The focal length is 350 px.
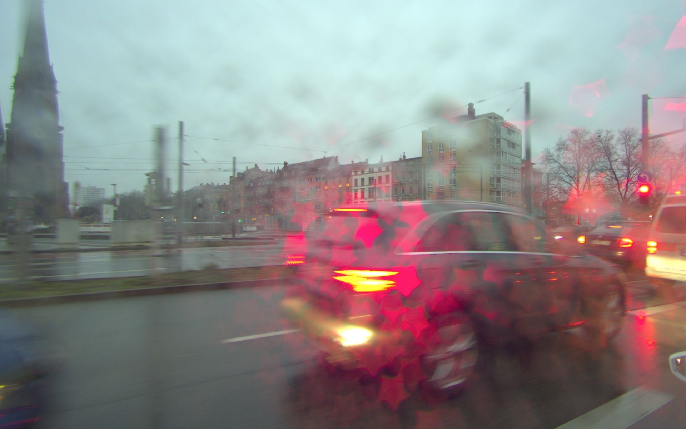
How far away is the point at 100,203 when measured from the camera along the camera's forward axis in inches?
1959

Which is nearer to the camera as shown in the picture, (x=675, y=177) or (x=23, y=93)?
(x=23, y=93)

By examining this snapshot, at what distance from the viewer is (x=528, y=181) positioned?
1499 centimetres

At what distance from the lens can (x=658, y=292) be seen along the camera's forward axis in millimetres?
7537

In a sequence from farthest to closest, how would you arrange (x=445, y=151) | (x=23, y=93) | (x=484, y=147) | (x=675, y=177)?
1. (x=445, y=151)
2. (x=484, y=147)
3. (x=675, y=177)
4. (x=23, y=93)

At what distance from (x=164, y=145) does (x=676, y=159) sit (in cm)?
2027

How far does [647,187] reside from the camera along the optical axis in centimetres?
1644

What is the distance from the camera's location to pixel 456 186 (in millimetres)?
77622

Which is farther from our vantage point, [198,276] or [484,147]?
[484,147]

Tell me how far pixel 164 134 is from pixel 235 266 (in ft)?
13.4

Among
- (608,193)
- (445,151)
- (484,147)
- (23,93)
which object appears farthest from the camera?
(445,151)

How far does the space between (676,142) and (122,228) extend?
2627cm

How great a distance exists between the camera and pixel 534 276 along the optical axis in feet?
11.6

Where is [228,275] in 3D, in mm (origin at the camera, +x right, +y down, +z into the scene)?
(-2601, 1258, 7831)

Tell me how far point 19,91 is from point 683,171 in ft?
74.9

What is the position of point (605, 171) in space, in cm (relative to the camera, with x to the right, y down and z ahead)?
(1283, -216, 1736)

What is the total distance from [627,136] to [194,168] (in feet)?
98.4

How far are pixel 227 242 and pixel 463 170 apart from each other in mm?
65973

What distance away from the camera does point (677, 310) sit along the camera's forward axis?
7391 millimetres

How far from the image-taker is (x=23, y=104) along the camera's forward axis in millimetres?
6524

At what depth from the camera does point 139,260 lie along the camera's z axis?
1821 centimetres

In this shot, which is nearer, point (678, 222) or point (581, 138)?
point (678, 222)

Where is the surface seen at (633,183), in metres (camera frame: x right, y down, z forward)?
(13.68, -1.54, 16.73)
